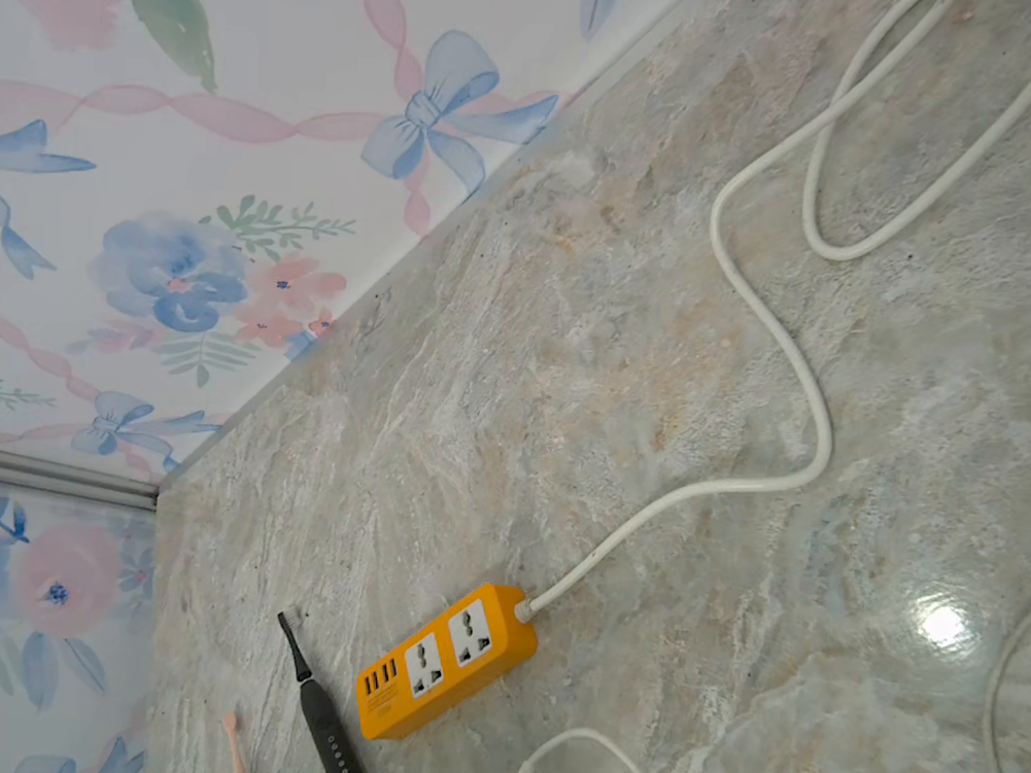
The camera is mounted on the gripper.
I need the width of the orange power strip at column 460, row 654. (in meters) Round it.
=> 0.06 meters.
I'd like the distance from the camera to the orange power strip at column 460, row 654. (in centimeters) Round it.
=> 48 centimeters.
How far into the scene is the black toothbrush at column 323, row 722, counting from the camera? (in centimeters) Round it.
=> 58 centimeters.
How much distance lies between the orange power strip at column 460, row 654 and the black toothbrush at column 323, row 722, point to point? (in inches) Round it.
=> 7 inches.
